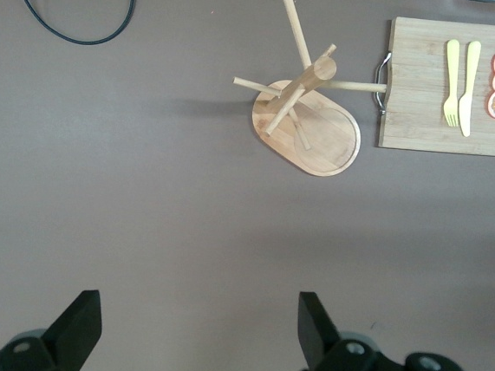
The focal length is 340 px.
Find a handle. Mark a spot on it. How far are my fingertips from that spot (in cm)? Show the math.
Where the fingertips would meet: pixel (199, 311), depth: about 16.4 cm
Handle: pixel (453, 46), depth: about 61.6 cm
Forward = object depth - fingertip depth = 61.6 - 16.4 = 45.2 cm
Right of the fingertips: about 44.2 cm
Down from the fingertips: about -31.7 cm
Total distance = sqrt(forward^2 + right^2 + down^2) = sqrt(45.2^2 + 44.2^2 + (-31.7)^2) = 70.7 cm
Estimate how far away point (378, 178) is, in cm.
65.4
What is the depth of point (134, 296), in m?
0.658
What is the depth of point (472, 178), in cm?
66.0
